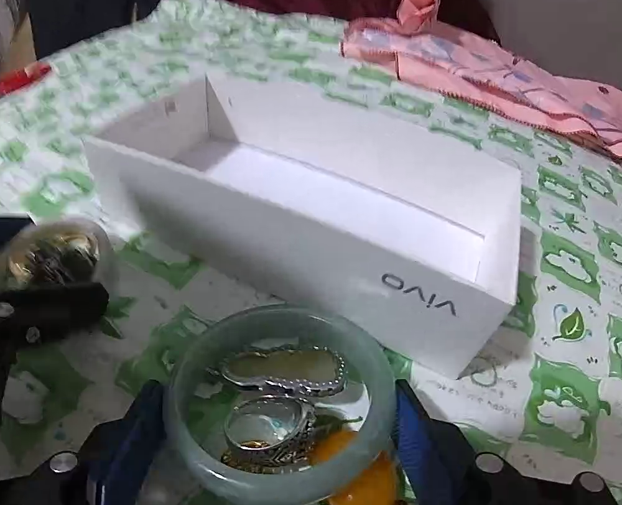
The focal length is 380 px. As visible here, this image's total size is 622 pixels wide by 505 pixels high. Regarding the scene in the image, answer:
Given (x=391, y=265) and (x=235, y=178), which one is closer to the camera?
(x=391, y=265)

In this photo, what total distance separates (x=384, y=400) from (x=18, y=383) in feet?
0.436

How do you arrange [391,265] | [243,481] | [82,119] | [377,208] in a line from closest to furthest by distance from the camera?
1. [243,481]
2. [391,265]
3. [377,208]
4. [82,119]

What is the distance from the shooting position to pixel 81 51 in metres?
0.416

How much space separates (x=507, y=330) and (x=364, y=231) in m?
0.081

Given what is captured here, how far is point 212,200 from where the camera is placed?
5.19 inches

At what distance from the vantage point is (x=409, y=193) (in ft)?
0.648

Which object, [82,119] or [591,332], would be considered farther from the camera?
[82,119]

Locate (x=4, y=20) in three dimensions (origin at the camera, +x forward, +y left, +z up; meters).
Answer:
(1.418, 1.770, 1.492)

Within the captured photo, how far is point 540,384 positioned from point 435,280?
3.06 inches

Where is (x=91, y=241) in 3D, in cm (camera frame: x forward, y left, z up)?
(14.6, 9.5, 0.7)

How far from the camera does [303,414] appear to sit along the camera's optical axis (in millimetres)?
106

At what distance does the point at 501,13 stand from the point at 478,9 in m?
0.050

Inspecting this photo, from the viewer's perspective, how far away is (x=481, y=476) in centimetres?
6.7

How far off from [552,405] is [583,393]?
0.073ft

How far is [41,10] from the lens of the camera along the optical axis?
0.664 metres

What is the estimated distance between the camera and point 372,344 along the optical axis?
0.409 feet

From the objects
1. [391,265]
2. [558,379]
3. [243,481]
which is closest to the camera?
[243,481]

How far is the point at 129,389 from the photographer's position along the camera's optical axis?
11.5 centimetres

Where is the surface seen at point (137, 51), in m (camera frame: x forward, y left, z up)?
(0.397, 0.208, 0.259)

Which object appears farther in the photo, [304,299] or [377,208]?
[377,208]

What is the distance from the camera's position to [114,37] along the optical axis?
46.3 cm

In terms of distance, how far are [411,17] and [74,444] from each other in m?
0.588
